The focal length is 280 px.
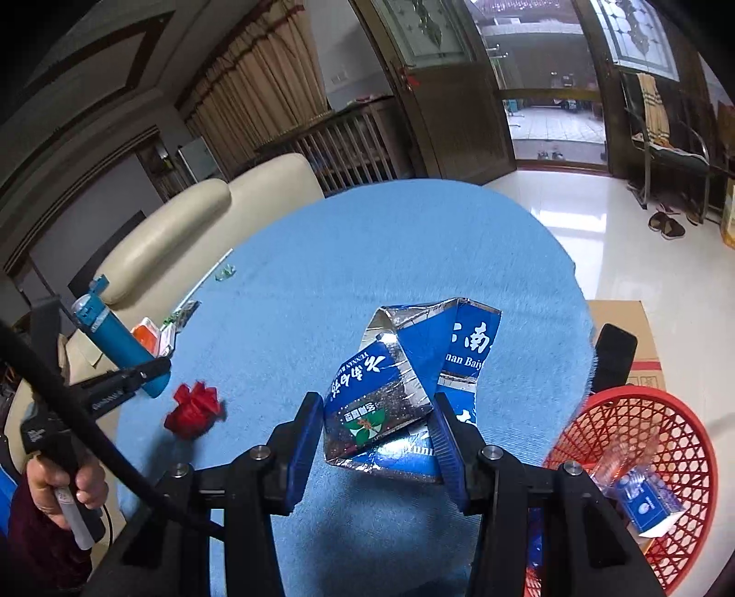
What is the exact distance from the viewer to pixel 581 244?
1129 millimetres

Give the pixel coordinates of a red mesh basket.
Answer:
(643,413)

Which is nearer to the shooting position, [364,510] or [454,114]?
[364,510]

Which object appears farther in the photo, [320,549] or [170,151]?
[170,151]

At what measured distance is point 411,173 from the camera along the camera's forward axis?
2012 millimetres

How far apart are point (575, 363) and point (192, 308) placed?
27.44 inches

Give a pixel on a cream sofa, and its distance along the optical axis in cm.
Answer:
(183, 229), 64.8 cm

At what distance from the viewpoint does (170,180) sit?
3.265 meters

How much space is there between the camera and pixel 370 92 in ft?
6.570

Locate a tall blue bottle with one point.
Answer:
[115, 340]

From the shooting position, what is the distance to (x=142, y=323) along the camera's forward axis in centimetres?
47.4

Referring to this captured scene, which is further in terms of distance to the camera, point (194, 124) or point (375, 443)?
point (194, 124)

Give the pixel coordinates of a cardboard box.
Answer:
(643, 338)

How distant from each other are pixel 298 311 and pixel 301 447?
1.040 ft

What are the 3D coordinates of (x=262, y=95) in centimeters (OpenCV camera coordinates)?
(-131.0, -272.0, 234.1)

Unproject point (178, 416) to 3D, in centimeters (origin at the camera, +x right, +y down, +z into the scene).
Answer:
(-22.8, 10.9, 26.2)

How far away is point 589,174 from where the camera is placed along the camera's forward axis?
5.218ft

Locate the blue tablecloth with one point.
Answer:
(367, 256)

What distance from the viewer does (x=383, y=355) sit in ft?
0.371

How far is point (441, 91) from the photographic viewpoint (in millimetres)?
1352

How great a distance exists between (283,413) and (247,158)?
13.952 ft

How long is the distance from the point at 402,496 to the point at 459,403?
0.328ft
